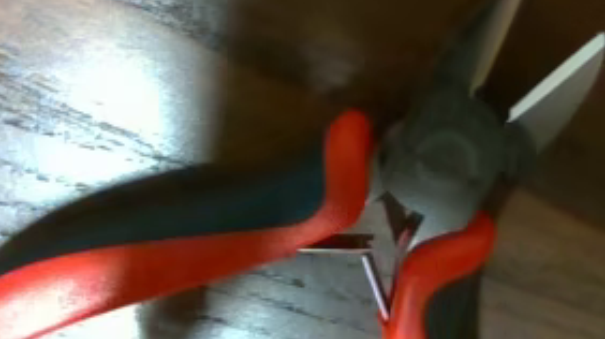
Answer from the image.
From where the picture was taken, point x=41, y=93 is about 9.8 cm away.
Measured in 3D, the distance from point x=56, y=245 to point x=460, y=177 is 5.3 cm.
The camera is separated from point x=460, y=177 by 8.1 cm.
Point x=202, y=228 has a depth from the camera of 8.9 cm.
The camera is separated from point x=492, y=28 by 8.1 cm.
